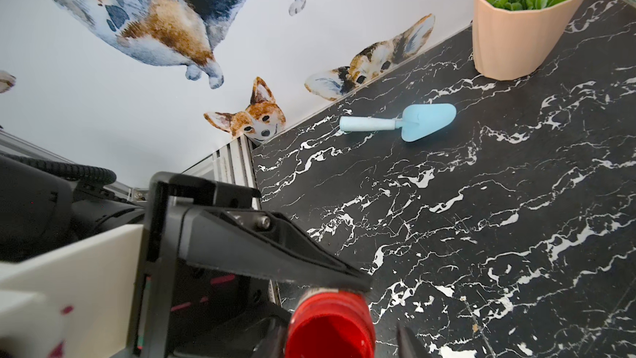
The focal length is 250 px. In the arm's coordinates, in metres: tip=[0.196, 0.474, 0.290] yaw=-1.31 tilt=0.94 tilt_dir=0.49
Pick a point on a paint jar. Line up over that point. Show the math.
Paint jar: at (329, 354)
Going straight down, the gripper lands at: (342, 340)
Gap right in the picture ≈ -0.005 m
Gap up in the picture ≈ -0.004 m
Picture right, in the arm's axes = (cos(yaw), sin(yaw)) = (cos(-1.31), sin(-1.31)) = (0.258, -0.966)
Picture up, in the arm's axes = (-sin(yaw), cos(yaw)) = (0.966, 0.258)
Move = gap right × picture right + gap up × picture up = -0.005 × (0.258, -0.966) + (-0.004) × (0.966, 0.258) = (-0.005, 0.004) m
New position = tip + move = (0.196, 0.474) + (-0.005, 0.004) = (0.191, 0.478) m
Length of the move = √((-0.005)² + 0.004²) = 0.006 m
Lined up already (within 0.02 m)? 0.006 < 0.02, so yes
